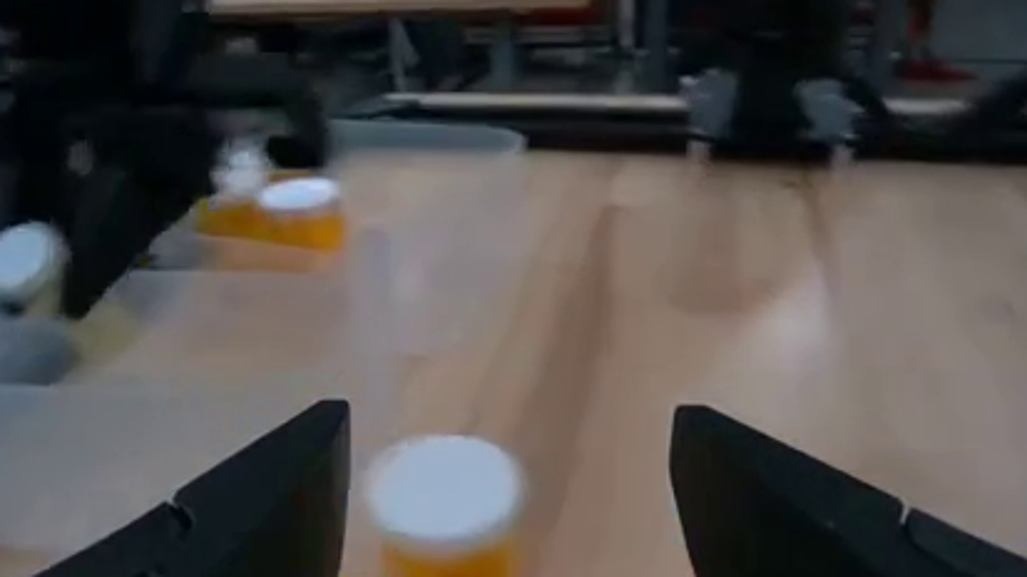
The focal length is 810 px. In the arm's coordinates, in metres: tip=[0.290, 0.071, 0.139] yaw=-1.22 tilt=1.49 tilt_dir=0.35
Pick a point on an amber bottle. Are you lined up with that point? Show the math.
Amber bottle: pixel (448, 558)
Going straight down, the gripper lands: below the picture
Error right in the picture ≈ -0.016 m
Error up in the picture ≈ 0.077 m
Picture right, in the arm's axes = (cos(yaw), sin(yaw)) = (cos(-1.22), sin(-1.22)) = (0.344, -0.939)
Picture up, in the arm's axes = (-sin(yaw), cos(yaw)) = (0.939, 0.344)
Move = error right · picture right + error up · picture up = -0.016 · (0.344, -0.939) + 0.077 · (0.939, 0.344) = (0.067, 0.042) m
Goal = tip + move = (0.290, 0.071) + (0.067, 0.042) = (0.357, 0.113) m
Length of the move = √(0.067² + 0.042²) = 0.079 m
Lined up (within 0.02 m)? 0.079 ≥ 0.02, so no
